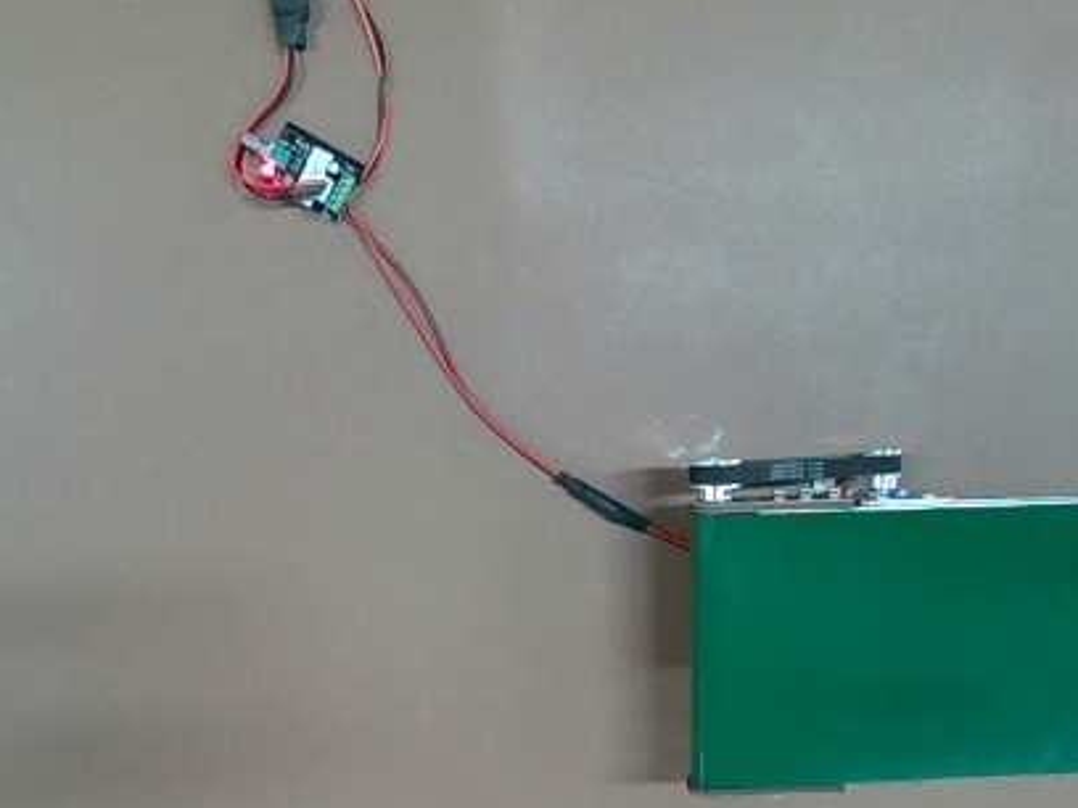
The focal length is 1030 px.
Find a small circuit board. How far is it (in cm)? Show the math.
Location: (318, 172)
Edge pixels: (258, 142), (349, 195)
Size in pixels = √((349 − 258)² + (195 − 142)²) = 105 px
Physical size ≈ 5.6 cm
Depth = focal length × physical size / size in pixels = 1030 × 5.6 / 105 = 54.9 cm
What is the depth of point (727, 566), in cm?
52.8
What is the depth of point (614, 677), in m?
0.608
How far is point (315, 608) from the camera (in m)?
0.599
